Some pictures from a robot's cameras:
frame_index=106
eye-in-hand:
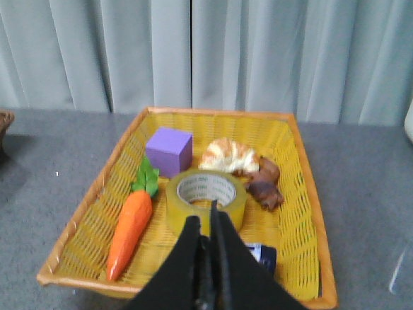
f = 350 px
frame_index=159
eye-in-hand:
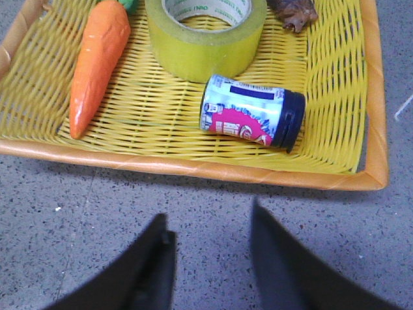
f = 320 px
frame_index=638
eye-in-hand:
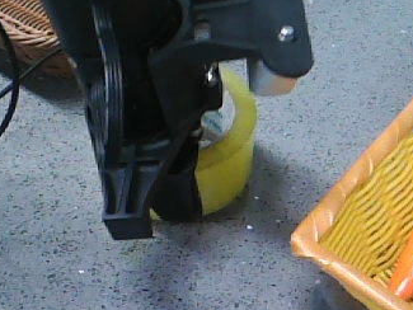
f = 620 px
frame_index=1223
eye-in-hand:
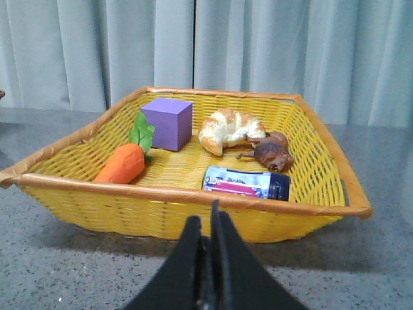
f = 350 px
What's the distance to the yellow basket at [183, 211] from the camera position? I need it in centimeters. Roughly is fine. The depth is 27 centimetres.
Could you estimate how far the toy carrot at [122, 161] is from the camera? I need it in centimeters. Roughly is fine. Depth: 40 centimetres.
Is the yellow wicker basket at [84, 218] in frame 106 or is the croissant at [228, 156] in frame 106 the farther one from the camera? The croissant is the farther one.
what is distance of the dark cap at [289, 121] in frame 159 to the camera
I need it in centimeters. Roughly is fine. Looks like 24 centimetres.
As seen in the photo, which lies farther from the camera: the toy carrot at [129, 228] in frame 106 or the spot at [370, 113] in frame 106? That's the spot at [370, 113] in frame 106.
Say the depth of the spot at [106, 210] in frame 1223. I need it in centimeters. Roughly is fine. Around 29 centimetres.
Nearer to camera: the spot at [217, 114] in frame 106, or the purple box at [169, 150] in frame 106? The purple box at [169, 150] in frame 106 is nearer.
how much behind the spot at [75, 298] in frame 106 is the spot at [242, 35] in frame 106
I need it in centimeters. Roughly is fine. Around 31 centimetres, I think.
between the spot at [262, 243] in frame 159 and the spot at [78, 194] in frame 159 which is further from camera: The spot at [78, 194] in frame 159 is deeper.
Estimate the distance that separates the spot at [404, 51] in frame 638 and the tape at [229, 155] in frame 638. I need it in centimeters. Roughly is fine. Straight line: 26 centimetres.
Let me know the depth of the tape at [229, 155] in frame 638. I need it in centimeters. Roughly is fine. It's 39 centimetres away.
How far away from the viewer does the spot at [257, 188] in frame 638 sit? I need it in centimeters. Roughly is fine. Depth: 44 centimetres.
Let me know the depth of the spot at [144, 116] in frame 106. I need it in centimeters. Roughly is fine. 63 centimetres.
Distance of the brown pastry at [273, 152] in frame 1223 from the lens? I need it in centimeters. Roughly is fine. The depth is 46 centimetres.
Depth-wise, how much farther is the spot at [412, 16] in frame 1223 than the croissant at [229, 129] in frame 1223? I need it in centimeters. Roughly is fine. The spot at [412, 16] in frame 1223 sits 16 centimetres further back.
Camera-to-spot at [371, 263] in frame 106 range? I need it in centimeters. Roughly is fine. The depth is 45 centimetres.
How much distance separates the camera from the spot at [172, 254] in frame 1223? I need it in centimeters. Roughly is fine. The camera is 9 centimetres from the spot at [172, 254] in frame 1223.
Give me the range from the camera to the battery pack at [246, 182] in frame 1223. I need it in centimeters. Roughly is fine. Roughly 32 centimetres.
